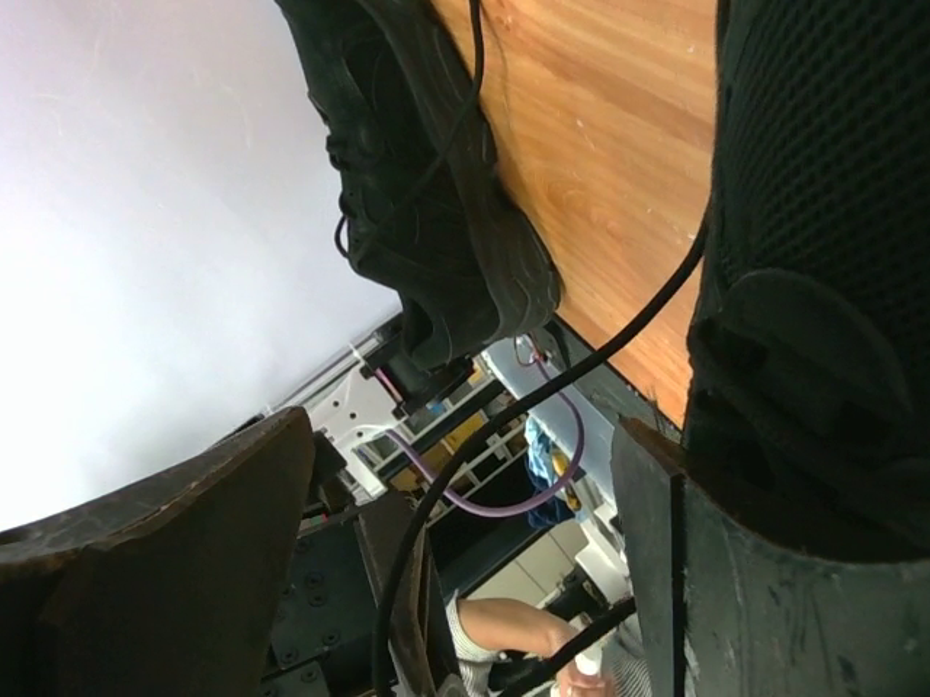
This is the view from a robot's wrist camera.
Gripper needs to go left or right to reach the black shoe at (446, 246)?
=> left
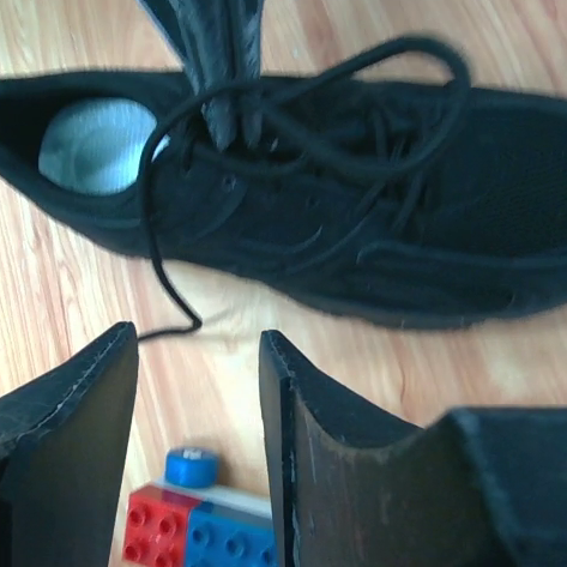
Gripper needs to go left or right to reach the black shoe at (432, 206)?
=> right
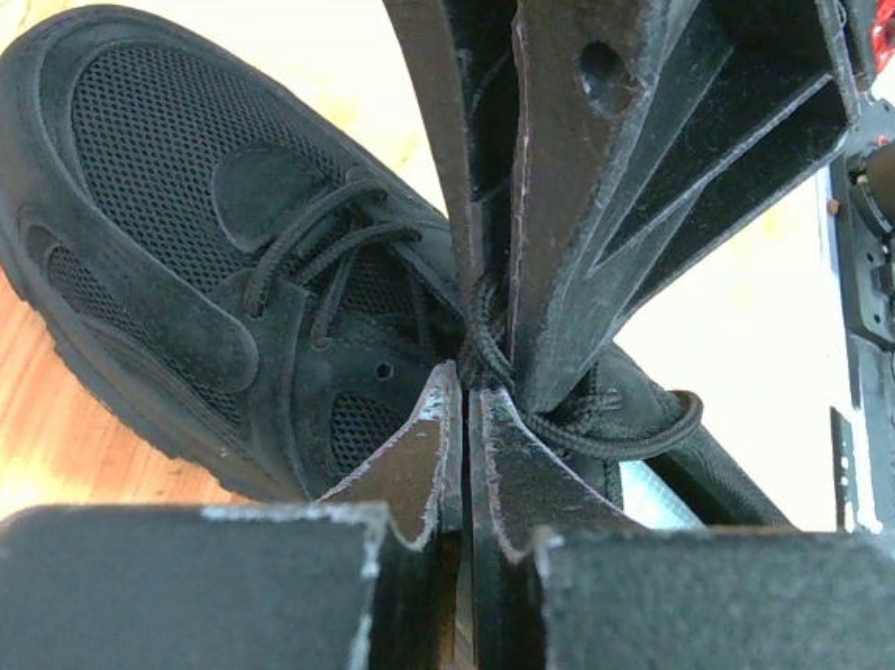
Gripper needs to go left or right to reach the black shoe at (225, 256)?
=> left
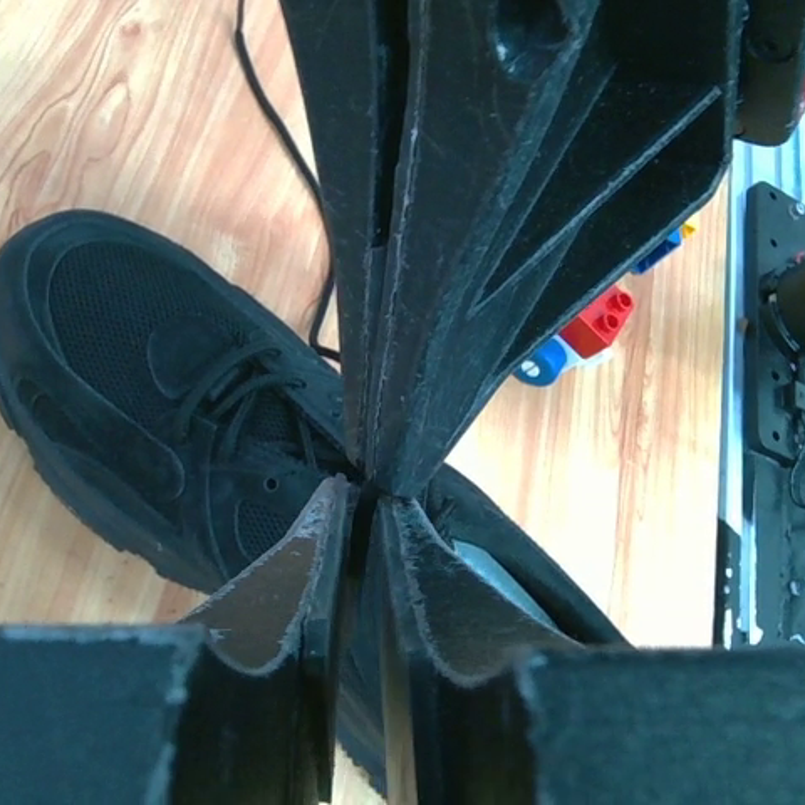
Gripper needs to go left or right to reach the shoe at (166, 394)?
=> left
